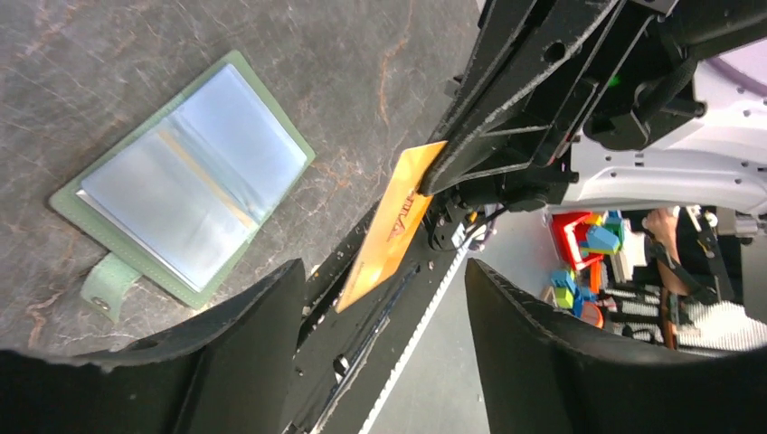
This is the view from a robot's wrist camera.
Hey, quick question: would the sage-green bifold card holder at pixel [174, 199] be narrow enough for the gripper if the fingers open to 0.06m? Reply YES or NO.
NO
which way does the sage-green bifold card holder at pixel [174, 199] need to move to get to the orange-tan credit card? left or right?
right
